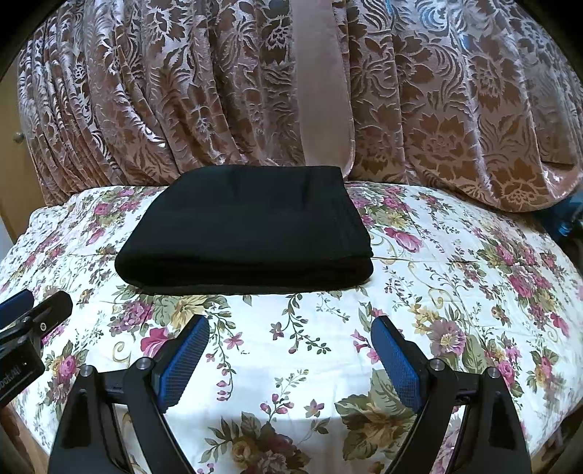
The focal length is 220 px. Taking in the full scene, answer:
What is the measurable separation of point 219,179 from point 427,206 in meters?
0.422

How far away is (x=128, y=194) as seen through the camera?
1.606ft

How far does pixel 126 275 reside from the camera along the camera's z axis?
0.209 meters

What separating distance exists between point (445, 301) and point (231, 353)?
0.841 ft

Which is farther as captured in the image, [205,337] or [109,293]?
[109,293]

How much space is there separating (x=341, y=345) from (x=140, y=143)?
594 millimetres

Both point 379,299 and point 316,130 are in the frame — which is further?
point 316,130

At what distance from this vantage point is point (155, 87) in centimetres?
32.5

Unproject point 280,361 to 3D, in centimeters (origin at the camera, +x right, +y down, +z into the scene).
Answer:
(-0.8, 9.3, 17.9)

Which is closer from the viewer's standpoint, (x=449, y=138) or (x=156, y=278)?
(x=156, y=278)

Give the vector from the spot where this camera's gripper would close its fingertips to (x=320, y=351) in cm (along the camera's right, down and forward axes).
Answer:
(2.6, 5.2, 5.9)

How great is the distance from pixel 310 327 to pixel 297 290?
49 mm

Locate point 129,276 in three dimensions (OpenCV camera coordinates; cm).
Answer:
(-18.6, 2.7, 21.2)

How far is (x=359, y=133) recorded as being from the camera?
0.437 meters

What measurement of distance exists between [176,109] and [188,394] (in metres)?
0.534

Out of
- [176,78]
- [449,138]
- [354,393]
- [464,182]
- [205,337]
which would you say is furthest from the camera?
[464,182]

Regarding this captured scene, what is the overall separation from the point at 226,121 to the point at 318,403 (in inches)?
20.46

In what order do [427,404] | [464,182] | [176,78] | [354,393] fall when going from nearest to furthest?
[427,404]
[354,393]
[176,78]
[464,182]

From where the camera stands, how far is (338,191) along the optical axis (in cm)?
30.0

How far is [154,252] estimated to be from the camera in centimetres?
19.9

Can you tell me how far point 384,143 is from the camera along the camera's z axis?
0.441 metres

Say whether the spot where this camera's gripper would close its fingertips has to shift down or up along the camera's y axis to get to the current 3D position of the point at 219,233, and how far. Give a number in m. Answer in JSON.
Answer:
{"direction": "up", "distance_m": 0.058}

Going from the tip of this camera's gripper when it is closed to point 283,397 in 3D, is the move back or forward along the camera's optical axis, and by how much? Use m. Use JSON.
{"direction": "forward", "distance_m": 0.022}

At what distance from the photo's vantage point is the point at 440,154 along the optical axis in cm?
41.7

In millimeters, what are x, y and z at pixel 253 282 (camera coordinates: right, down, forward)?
(-38, 30, 231)

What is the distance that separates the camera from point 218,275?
0.221 m

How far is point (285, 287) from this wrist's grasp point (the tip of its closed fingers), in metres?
0.110
